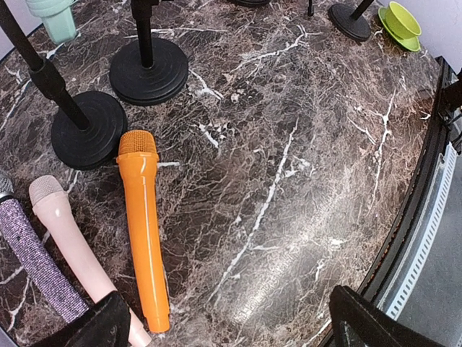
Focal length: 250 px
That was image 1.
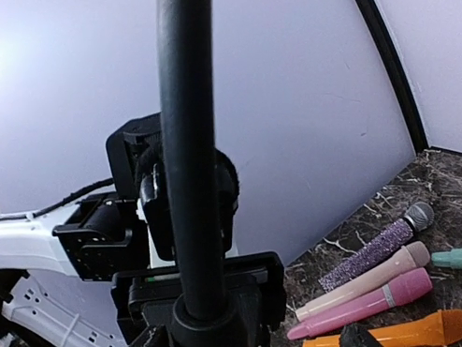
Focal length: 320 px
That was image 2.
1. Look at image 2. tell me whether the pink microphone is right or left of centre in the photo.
Right.
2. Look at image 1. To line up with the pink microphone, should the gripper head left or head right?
Left.
